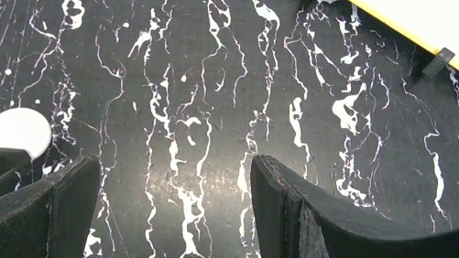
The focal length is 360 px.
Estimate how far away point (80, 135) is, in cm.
36.8
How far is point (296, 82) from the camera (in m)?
0.385
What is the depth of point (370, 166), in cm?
36.3
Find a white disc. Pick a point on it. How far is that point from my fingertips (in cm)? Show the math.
Where the fingertips would meet: pixel (174, 162), depth ≈ 14.9 cm
White disc: pixel (19, 127), depth ≈ 28.7 cm
Forward = object depth − fingertip depth = 28.7 − 14.9 = 13.8 cm
Right of the fingertips ≈ -13.1 cm
Down from the fingertips ≈ -1.2 cm
Distance = √(forward² + right² + down²) = √(13.8² + (-13.1)² + (-1.2)²) = 19.1 cm
